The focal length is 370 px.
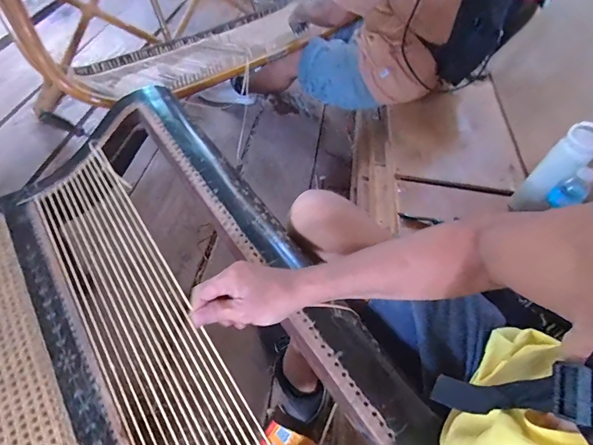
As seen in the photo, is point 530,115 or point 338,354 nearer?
point 338,354

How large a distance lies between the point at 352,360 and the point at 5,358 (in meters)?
0.501

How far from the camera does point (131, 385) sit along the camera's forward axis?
20.70 inches

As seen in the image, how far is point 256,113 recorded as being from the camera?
4.877 ft

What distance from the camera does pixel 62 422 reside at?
49.1 cm

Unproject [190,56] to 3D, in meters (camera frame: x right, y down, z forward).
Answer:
(-0.330, -0.517, 1.093)

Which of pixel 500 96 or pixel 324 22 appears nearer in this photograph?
pixel 324 22

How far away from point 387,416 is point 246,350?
528 mm

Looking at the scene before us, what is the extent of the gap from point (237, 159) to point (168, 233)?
0.353 meters

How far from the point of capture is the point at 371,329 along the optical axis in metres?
0.528

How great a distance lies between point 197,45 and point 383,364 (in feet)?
3.687

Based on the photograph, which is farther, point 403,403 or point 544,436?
point 403,403

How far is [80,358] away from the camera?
54.0cm

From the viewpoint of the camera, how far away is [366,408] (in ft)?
1.407

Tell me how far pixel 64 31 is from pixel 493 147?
1.868 meters

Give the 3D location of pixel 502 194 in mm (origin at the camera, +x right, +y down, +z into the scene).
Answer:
(494, -69, 916)

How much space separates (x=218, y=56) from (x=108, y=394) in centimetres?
88.7

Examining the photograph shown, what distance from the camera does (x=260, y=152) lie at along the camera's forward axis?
1.334 meters

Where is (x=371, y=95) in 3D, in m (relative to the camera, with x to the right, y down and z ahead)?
(0.224, -0.386, 1.103)

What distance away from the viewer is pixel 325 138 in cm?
140.9

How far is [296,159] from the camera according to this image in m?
1.329

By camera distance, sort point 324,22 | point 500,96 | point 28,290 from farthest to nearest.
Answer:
1. point 500,96
2. point 324,22
3. point 28,290

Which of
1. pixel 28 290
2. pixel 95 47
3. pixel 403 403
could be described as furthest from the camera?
pixel 95 47
